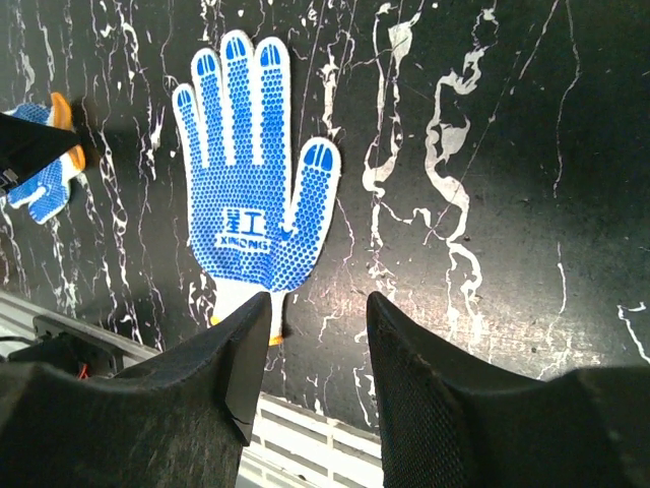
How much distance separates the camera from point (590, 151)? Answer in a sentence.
Point (590, 151) appears at a camera distance of 181 millimeters.
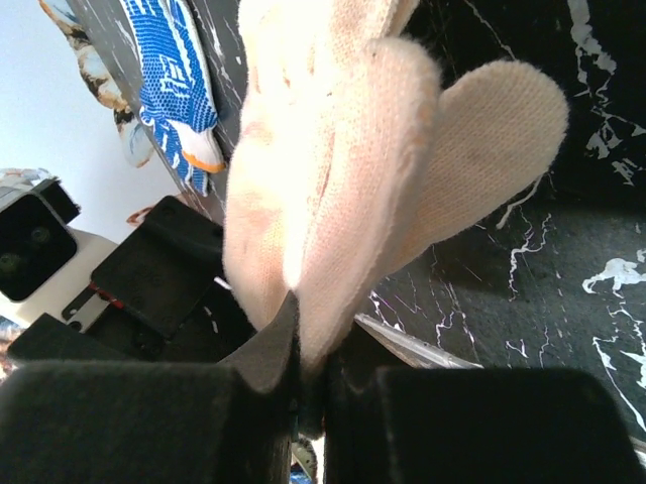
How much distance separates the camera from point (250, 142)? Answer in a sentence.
Point (250, 142) appears at a camera distance of 157 millimeters.
